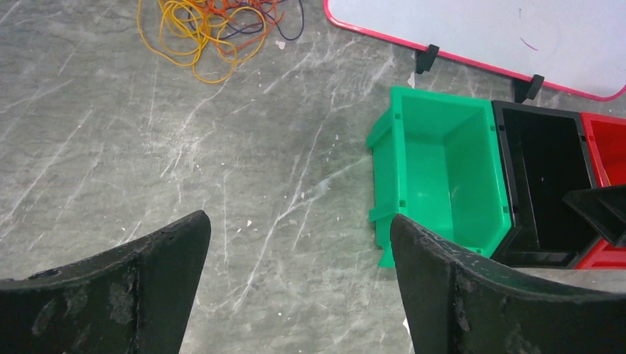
Estimate the camera's range to the green plastic bin at (433, 136). Round it.

From the viewpoint of this photo, the green plastic bin at (433, 136) is 0.40 m away.

Please say if the black bin at (551, 236) is on the left or right of the tool.

To center on the black bin at (551, 236), the arm must translate right.

Along the line the hand is pointing, how far ahead of the fingertips does the whiteboard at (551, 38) lie? Round it.

Looking down the gripper's axis, the fingertips are behind the whiteboard by 0.31 m.

Am I to the right of the green plastic bin at (433, 136), meaning I should slide left?

no

How deep is the black bin at (551, 236) relative to the fingertips, in the gripper's pointing direction? Round it.

The forward offset of the black bin at (551, 236) from the gripper's fingertips along the approach axis is 0.09 m.

